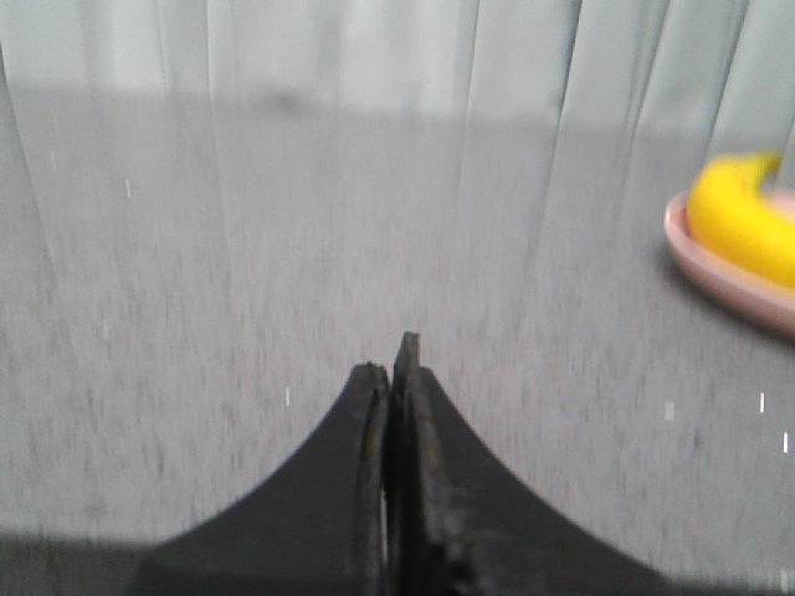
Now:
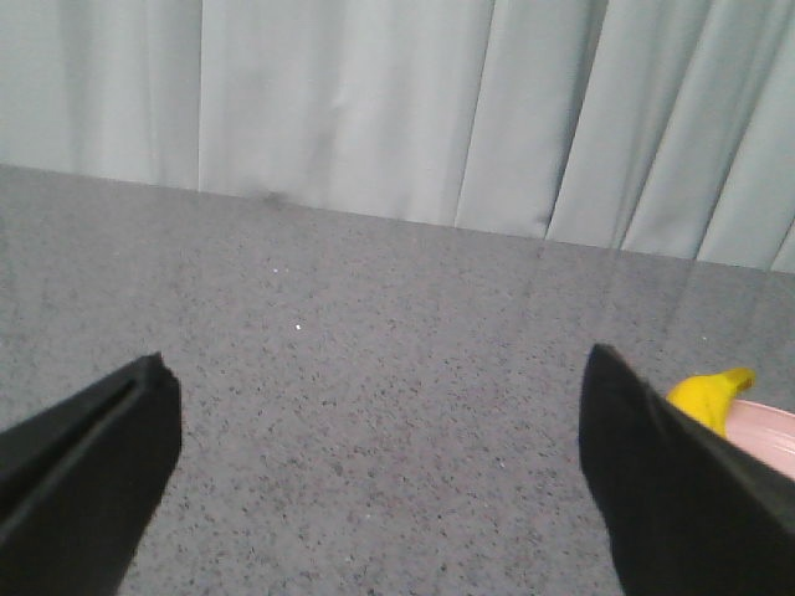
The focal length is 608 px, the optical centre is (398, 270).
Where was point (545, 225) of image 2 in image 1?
[558, 107]
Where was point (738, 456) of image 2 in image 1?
on the gripper
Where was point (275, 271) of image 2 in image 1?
[292, 139]
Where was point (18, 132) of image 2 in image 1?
[31, 44]
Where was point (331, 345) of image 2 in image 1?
[354, 180]
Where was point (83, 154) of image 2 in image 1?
[96, 63]
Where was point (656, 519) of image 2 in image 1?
on the gripper
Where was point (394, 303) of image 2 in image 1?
[413, 157]
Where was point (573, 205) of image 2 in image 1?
[585, 82]
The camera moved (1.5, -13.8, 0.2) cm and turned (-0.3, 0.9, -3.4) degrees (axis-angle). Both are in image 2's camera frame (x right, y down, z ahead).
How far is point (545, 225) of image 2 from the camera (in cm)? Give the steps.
In image 1: (558, 107)
Lens distortion: small
With the camera's turn undone = (558, 107) rotated by (0.3, -0.9, 3.4) degrees = (557, 114)
Shift in y = 114 - 225 = -111 px
Pixels from centre = 114 - 270 = -156 px
Depth = (focal length * move down - pixels from centre * move ahead) / shift = (608 * (-13.8) - (-156) * 0.2) / (-111) = (-8390.4 - (-31.2)) / (-111) = -8359.2 / (-111) = 75.3 cm
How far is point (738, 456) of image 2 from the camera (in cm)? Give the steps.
In image 1: it moves with the camera, so can't triangulate
Estimated depth: about 7.4 cm
